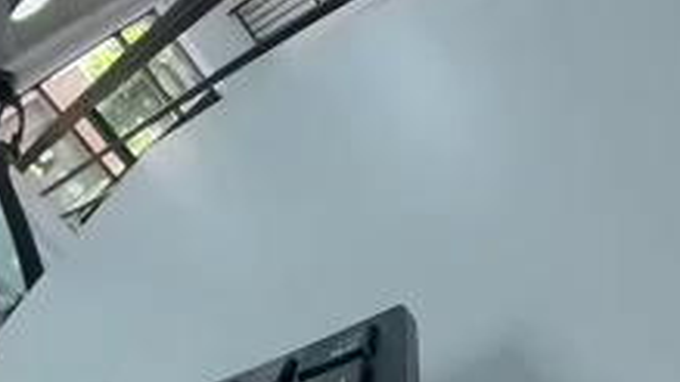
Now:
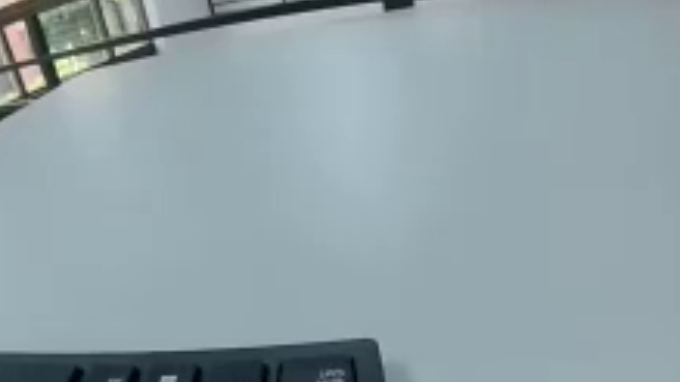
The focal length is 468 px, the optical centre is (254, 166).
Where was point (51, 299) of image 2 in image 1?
[170, 370]
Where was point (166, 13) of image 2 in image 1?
[214, 58]
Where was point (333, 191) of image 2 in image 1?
[402, 180]
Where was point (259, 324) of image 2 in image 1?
hidden
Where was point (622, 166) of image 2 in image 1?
out of view
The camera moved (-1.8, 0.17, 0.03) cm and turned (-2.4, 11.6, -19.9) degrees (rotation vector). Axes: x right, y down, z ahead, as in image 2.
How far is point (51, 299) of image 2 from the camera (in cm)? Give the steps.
In image 1: (170, 370)
Lens distortion: too large to triangulate
Depth by eye ~ 19.4 cm
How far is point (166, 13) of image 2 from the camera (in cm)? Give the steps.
In image 1: (214, 58)
Lens distortion: small
Corrected for the turn = (214, 58) rotated by (2.4, -11.6, 19.9) degrees = (162, 10)
Shift in x = 162 - 166 = -4 px, too small to triangulate
Depth by eye ~ 623.2 cm
